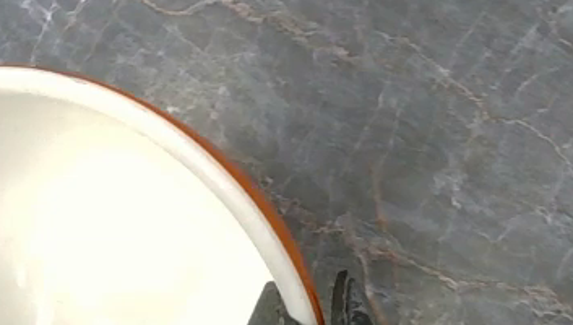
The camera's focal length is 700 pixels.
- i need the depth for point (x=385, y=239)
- 0.231m
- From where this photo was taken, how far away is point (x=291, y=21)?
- 0.240m
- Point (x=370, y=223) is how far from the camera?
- 0.232m
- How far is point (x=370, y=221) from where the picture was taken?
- 0.232m
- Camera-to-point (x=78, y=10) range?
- 0.247m
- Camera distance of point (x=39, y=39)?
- 0.248m
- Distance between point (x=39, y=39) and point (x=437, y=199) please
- 0.145m
